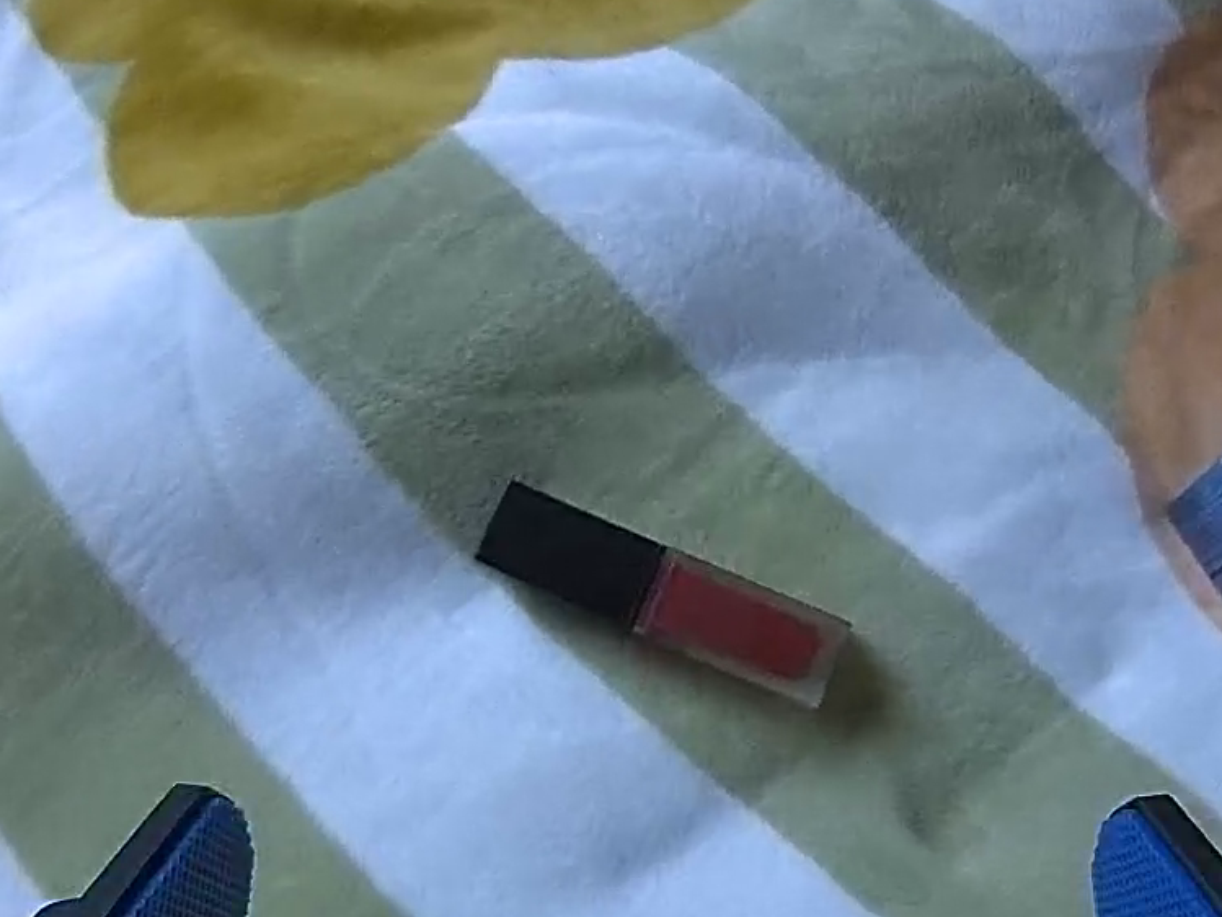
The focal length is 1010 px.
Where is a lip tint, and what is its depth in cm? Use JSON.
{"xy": [544, 542], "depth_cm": 22.1}
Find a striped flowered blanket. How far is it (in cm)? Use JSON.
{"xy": [834, 108], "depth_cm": 26.2}
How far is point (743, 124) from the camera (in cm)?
25.9
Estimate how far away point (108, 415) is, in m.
0.224
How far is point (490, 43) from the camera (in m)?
0.286
